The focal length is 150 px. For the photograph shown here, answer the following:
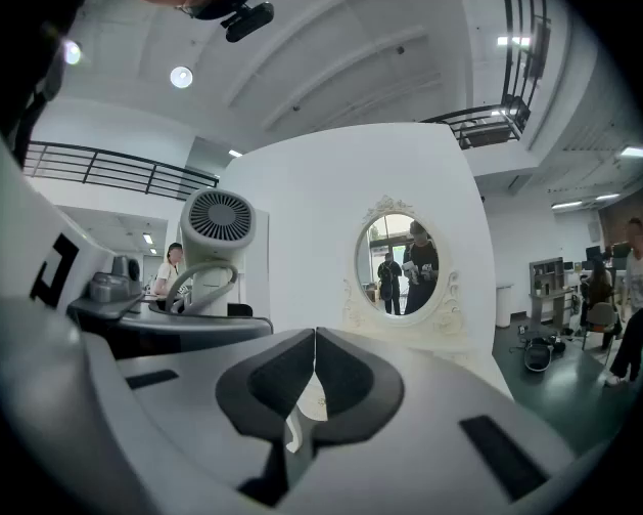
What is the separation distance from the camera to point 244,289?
1296mm

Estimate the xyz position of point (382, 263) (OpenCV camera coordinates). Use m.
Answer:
(0.354, 0.036, 0.856)

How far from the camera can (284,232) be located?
137.7cm

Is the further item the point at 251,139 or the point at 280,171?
the point at 251,139

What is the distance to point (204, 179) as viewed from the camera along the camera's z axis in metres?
3.259

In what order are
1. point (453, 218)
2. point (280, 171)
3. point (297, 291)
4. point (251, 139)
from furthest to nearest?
point (251, 139), point (280, 171), point (297, 291), point (453, 218)

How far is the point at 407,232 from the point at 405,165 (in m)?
0.408

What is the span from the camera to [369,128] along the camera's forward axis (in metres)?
0.910

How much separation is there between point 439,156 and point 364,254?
731 millimetres

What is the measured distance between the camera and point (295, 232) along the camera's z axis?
127.9 cm

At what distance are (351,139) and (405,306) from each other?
1210 millimetres

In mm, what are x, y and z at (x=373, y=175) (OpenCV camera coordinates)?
(331, -516, 878)

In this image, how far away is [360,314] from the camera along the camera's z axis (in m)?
0.882

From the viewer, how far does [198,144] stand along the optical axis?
3287 mm

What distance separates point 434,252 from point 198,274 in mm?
886

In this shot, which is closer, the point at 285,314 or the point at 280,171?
the point at 285,314

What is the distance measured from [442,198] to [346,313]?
85.4 cm

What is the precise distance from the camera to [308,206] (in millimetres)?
1207

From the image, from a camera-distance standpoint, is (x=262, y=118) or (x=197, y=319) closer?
(x=197, y=319)

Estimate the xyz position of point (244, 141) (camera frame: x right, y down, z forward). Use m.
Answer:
(-2.351, -3.546, 3.756)

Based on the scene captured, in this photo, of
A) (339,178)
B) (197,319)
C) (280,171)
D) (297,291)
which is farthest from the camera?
(280,171)

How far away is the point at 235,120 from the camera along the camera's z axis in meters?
3.173

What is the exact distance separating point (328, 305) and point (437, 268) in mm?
694
